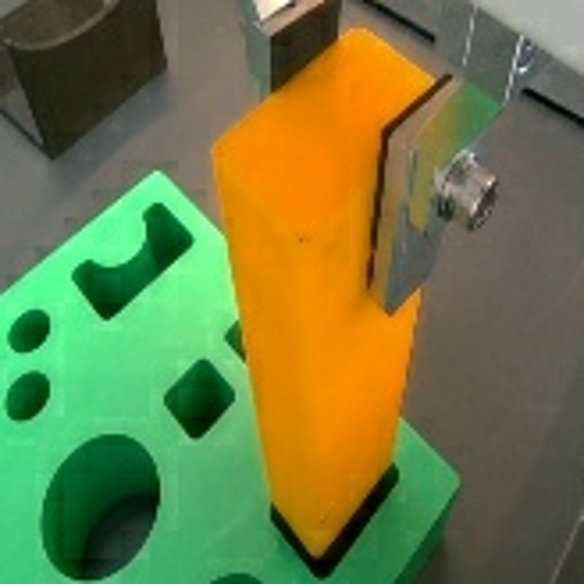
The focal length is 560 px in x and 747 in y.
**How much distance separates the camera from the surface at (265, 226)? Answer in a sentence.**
Seen from the camera, the surface at (265, 226) lies at a depth of 4.8 inches.

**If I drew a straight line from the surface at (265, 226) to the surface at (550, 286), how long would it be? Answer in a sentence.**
The actual distance between the surface at (265, 226) and the surface at (550, 286) is close to 11.5 inches.

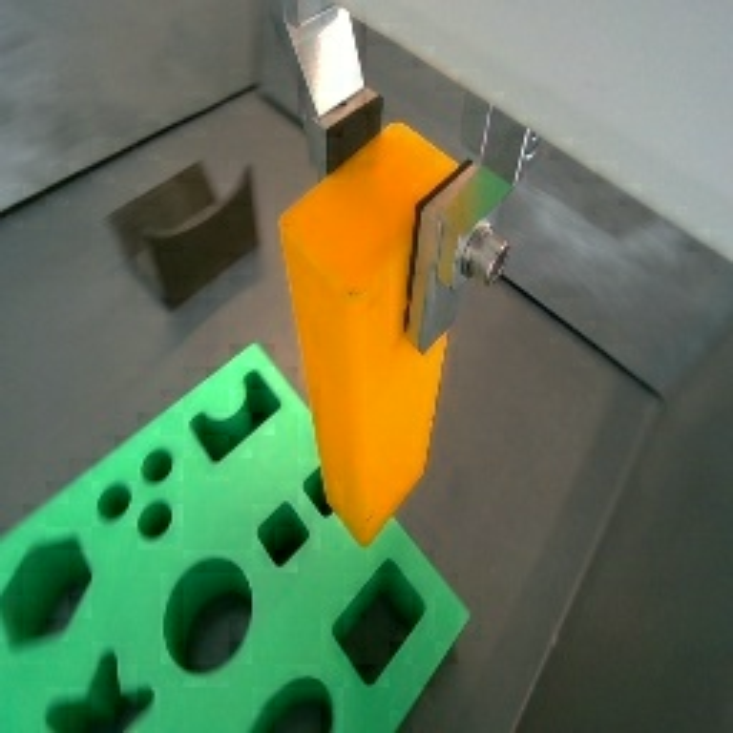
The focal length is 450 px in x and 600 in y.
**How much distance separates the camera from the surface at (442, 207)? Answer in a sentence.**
Seen from the camera, the surface at (442, 207) lies at a depth of 4.3 inches.

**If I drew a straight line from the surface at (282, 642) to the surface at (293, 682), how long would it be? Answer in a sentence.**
The actual distance between the surface at (282, 642) and the surface at (293, 682) is close to 0.7 inches.

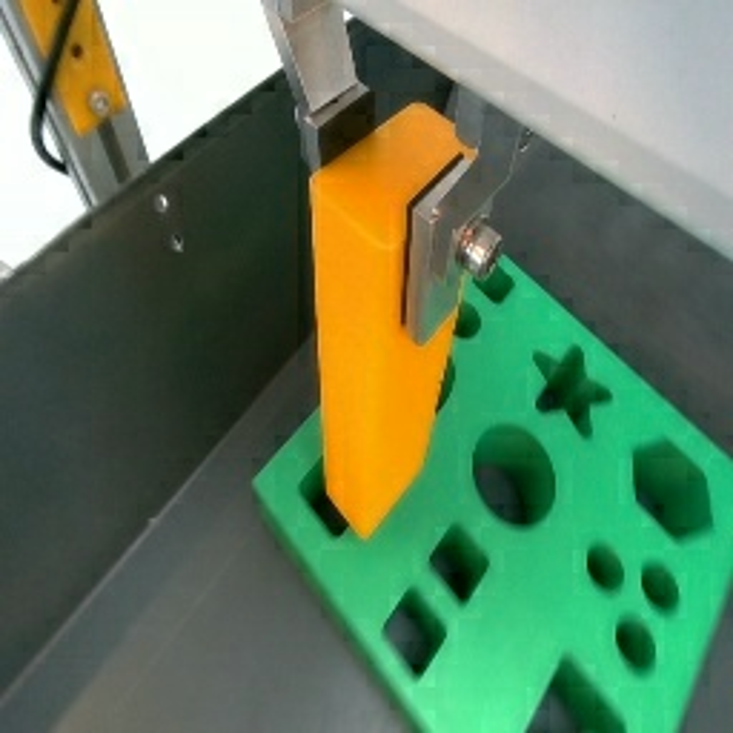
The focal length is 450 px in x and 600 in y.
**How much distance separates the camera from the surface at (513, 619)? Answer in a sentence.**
Seen from the camera, the surface at (513, 619) lies at a depth of 9.6 inches.

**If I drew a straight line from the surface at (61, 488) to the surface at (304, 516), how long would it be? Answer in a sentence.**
The actual distance between the surface at (61, 488) and the surface at (304, 516) is close to 5.3 inches.

